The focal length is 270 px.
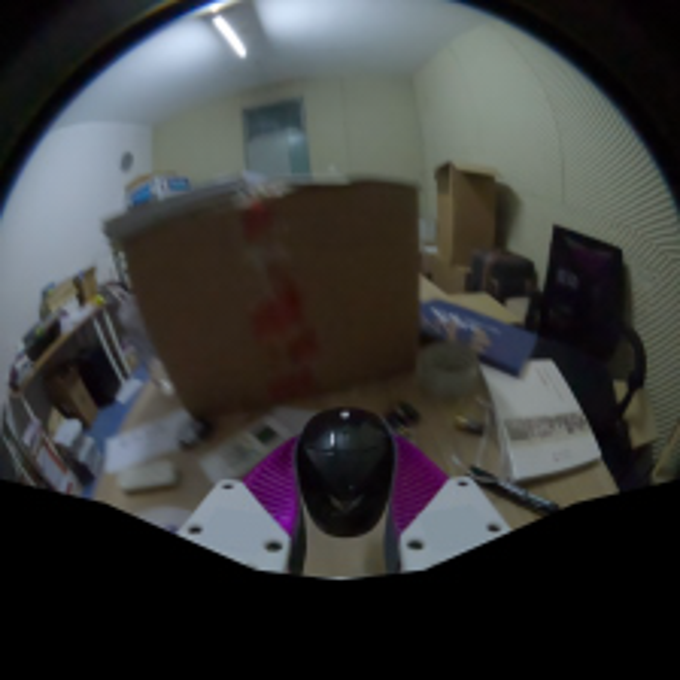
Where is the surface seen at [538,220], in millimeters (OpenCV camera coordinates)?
(1340, -806, 1266)

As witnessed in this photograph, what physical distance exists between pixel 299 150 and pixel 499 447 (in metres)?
3.866

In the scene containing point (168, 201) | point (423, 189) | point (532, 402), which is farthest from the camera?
point (423, 189)

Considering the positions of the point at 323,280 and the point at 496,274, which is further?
the point at 496,274

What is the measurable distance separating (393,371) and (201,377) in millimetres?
314

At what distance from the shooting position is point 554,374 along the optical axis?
363mm

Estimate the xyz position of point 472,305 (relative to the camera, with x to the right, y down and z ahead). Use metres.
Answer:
(0.735, -0.192, 1.352)

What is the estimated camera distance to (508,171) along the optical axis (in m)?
1.411

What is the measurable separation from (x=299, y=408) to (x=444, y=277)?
6.509 feet

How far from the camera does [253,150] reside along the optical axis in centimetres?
284.3

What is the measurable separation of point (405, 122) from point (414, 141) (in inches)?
13.00

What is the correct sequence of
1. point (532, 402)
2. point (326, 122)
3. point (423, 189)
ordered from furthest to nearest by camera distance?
point (423, 189) > point (326, 122) > point (532, 402)

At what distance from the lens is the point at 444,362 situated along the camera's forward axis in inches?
16.29

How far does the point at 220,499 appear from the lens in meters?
0.083

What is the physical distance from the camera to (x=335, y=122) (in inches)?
108.24

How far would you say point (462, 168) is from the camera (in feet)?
4.718

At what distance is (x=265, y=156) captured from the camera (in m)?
2.910

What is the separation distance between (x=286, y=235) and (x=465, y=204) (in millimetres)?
1920

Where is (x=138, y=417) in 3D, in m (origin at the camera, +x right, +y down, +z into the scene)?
(-0.413, 0.160, 0.404)

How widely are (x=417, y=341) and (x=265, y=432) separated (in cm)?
27.8

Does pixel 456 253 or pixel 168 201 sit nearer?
pixel 168 201

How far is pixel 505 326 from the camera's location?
0.532m

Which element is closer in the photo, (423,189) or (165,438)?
(165,438)
